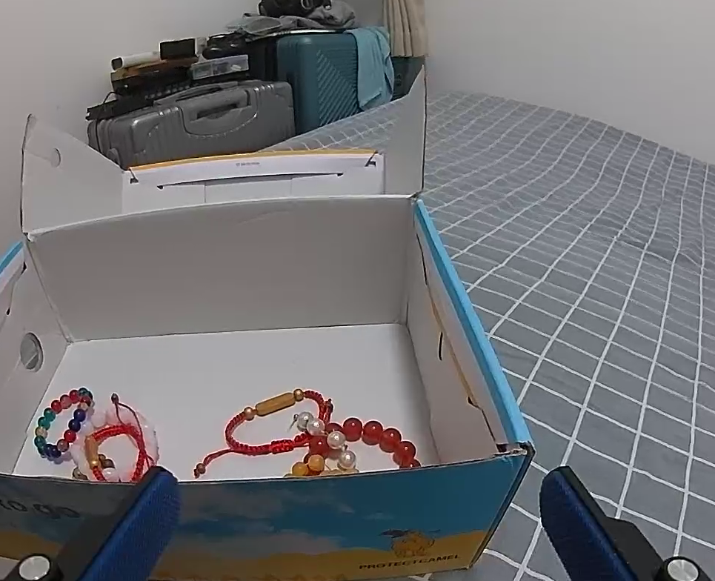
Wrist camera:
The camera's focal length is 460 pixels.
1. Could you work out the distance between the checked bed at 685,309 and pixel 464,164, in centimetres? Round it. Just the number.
52
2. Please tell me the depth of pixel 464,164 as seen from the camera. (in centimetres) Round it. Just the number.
86
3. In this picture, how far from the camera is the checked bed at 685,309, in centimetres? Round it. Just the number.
46
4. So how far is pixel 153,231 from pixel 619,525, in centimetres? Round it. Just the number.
35
